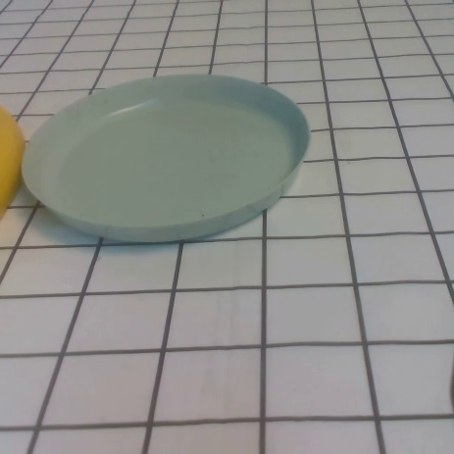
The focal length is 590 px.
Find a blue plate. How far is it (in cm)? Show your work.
Pixel: (160, 158)
Edges: (21, 166), (305, 152)
Apparent span = sqrt((305 - 21)^2 + (166 - 152)^2) = 284 px
Physical span: about 19.1 cm
Distance from the camera = focal length * physical span / apparent span = 590 * 19.1 / 284 = 39.7 cm
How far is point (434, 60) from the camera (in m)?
0.543
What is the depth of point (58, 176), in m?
0.417
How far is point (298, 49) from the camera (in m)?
0.579
